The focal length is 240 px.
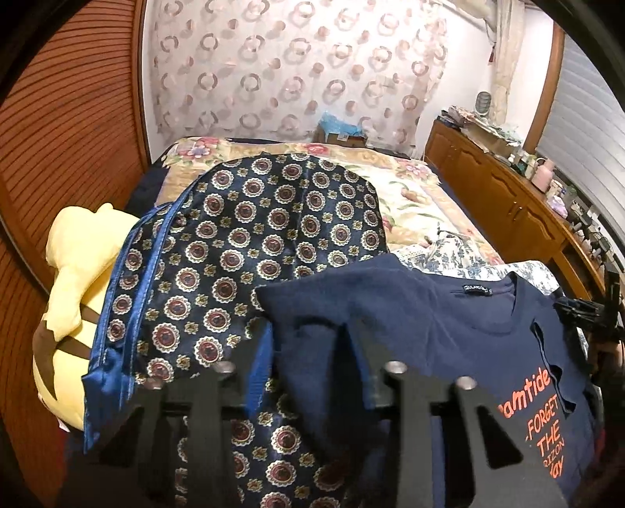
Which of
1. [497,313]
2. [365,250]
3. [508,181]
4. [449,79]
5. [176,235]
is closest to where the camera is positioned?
[176,235]

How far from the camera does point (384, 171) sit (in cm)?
111.9

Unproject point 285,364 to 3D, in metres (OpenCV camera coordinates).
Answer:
(-0.011, 0.047, 0.101)

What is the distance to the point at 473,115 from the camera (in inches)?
48.41

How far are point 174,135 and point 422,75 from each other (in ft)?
6.710

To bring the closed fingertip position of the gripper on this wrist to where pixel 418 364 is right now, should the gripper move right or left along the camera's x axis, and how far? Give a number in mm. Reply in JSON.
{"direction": "right", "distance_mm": 61}

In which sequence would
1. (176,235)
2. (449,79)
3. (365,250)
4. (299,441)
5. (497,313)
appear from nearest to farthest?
(299,441) < (176,235) < (365,250) < (497,313) < (449,79)

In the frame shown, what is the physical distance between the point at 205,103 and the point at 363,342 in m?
1.927

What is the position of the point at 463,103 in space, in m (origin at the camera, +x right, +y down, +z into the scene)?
(1.421, -1.451, 1.541)

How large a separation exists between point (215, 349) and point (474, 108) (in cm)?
264.9

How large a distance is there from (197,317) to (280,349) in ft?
0.160

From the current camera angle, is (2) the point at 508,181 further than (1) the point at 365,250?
Yes

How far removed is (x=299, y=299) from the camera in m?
0.112

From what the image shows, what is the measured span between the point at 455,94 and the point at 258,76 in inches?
66.80

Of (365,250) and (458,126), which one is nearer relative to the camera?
(365,250)

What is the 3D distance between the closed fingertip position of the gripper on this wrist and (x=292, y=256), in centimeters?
4.4

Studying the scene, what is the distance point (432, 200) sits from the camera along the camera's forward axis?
1.008m

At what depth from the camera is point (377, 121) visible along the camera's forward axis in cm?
166.4

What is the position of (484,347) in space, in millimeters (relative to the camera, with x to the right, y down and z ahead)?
(190, 96, 199)

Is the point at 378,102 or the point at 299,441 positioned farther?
the point at 378,102

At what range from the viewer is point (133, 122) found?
0.624m

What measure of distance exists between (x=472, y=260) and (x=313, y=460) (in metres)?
0.749

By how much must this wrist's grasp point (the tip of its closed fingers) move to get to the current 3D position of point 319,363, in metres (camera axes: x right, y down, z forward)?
(0.004, 0.012, -0.028)

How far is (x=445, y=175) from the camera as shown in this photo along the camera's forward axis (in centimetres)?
171.0

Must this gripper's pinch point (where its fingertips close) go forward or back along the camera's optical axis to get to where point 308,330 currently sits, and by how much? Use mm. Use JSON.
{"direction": "back", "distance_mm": 22}

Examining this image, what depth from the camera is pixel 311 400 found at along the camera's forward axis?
93 mm

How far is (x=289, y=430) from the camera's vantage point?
3.72 inches
